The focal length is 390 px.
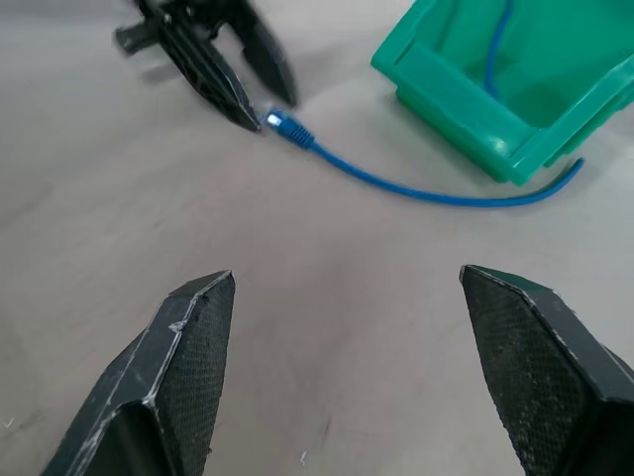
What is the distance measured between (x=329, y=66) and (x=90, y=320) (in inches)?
8.63

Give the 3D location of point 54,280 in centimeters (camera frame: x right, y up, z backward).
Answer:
(-10.4, -1.7, -15.6)

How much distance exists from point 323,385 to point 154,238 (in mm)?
97

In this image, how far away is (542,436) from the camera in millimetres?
67

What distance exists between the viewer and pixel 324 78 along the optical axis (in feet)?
0.869

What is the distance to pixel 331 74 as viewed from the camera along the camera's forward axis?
268mm

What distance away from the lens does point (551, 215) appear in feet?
0.748

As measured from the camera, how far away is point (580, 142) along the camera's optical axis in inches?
8.33

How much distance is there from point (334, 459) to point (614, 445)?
0.100 metres

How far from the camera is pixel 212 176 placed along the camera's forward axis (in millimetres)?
199

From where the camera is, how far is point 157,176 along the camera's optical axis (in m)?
0.193

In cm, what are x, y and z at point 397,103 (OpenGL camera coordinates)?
(5.8, 9.1, -26.3)

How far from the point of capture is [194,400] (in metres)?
0.070

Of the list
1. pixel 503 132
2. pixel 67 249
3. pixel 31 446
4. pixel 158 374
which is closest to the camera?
pixel 158 374

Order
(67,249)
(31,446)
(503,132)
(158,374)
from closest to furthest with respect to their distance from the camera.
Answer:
(158,374) → (31,446) → (67,249) → (503,132)

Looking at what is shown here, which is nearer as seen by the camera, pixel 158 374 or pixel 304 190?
pixel 158 374

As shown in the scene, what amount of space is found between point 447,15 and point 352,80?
0.070m

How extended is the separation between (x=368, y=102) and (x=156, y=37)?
0.444 feet

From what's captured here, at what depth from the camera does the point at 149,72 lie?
0.238 meters

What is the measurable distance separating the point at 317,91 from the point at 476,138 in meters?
0.105

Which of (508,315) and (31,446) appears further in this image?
(31,446)

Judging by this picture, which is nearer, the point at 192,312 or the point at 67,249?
the point at 192,312

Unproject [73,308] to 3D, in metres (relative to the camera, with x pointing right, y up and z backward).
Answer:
(-0.093, -0.027, -0.151)
